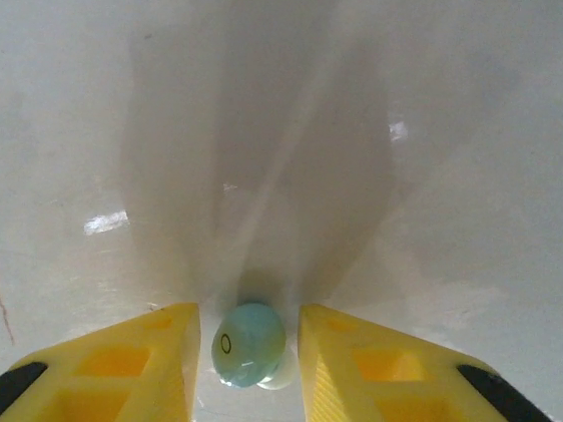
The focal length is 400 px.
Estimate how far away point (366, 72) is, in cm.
6.2
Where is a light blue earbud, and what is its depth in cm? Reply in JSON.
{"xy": [250, 342], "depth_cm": 8.2}
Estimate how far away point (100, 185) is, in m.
0.08
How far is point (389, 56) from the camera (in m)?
0.06
